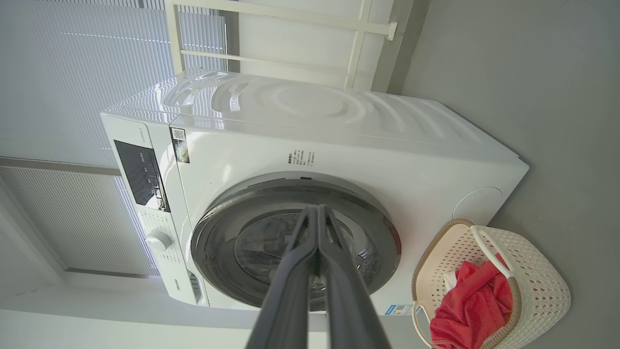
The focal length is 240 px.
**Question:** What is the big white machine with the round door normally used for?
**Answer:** Washing clothes

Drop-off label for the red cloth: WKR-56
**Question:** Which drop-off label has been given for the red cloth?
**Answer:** The red cloth's drop-off label is WKR-56.

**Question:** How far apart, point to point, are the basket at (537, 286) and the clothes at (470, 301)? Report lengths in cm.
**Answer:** About 10.2 centimeters

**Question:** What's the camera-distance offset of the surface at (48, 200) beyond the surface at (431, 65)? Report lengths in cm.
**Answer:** About 61.8 centimeters

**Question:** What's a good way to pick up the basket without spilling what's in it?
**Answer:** Hold its handles and keep it level

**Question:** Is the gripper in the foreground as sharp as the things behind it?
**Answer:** No, it looks blurrier

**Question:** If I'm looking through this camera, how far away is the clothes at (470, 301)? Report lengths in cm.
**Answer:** About 39.0 centimeters

